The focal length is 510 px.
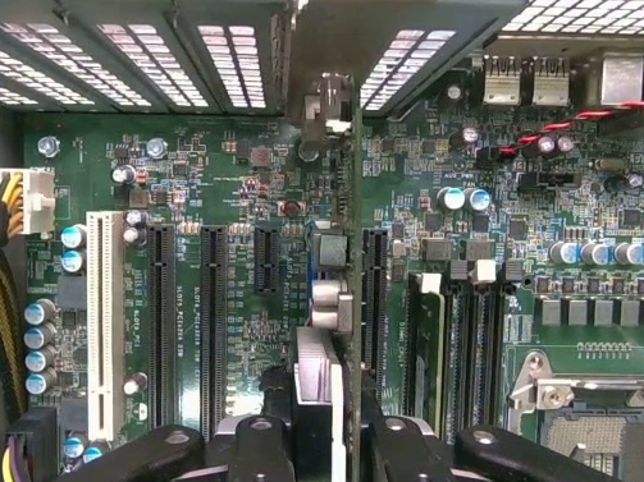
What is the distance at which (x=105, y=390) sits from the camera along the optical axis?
7.14 inches

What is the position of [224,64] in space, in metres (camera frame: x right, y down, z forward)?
(-0.025, -0.045, 0.126)

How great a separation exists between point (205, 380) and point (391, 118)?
126mm

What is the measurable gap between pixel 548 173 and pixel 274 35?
0.128 metres

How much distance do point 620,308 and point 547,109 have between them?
0.270ft

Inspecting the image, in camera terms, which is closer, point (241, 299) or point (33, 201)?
point (33, 201)

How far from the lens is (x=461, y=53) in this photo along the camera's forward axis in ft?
0.392

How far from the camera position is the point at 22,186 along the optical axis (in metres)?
0.166

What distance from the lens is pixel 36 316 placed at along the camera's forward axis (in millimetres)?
184

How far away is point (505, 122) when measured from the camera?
0.651 feet

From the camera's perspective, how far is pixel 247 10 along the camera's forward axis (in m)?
0.093

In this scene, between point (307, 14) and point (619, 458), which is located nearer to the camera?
point (307, 14)

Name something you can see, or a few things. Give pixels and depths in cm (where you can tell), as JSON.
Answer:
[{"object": "gpu", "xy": [323, 347]}, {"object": "green motherboard", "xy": [250, 258], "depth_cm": 19.6}]

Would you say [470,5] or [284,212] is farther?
[284,212]

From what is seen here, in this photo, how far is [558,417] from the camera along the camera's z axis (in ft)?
0.681

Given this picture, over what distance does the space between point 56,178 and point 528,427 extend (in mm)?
212

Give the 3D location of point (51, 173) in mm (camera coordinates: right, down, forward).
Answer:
(-103, -26, 185)

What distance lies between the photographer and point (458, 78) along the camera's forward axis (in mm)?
188
